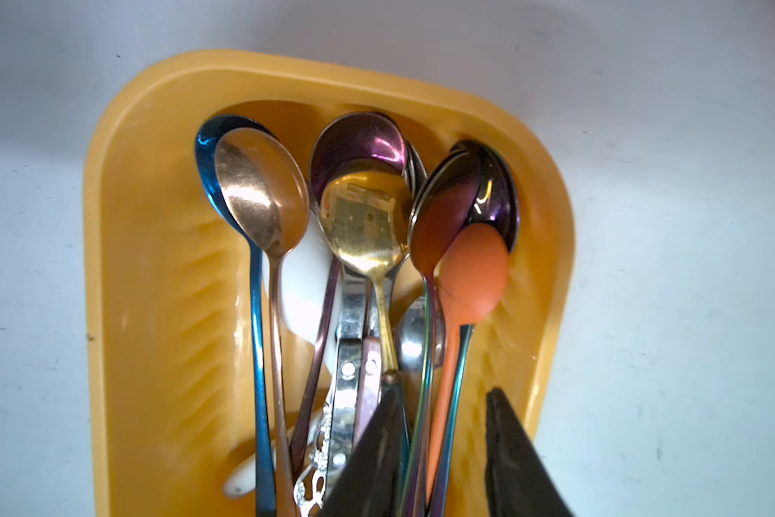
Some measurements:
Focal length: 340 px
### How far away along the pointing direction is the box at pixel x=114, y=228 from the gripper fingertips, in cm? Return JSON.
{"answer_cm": 3.3}

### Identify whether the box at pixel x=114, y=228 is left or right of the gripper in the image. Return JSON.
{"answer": "left"}

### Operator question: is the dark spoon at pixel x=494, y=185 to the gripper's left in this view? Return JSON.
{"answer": false}

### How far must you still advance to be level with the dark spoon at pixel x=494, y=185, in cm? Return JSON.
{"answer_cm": 6.0}

